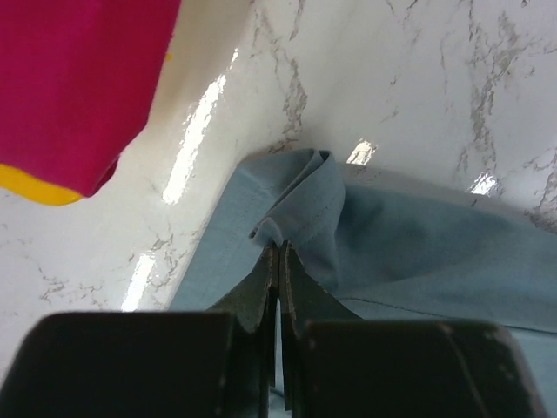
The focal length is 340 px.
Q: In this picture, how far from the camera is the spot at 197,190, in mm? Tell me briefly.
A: The spot at 197,190 has a depth from the camera of 195 mm.
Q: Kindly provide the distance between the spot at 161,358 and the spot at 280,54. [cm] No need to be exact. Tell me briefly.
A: The spot at 161,358 and the spot at 280,54 are 16 cm apart.
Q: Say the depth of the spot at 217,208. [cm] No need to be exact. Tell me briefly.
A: In camera coordinates, the spot at 217,208 has a depth of 20 cm.
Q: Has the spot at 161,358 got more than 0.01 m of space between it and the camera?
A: Yes.
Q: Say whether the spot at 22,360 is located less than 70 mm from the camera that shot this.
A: Yes.
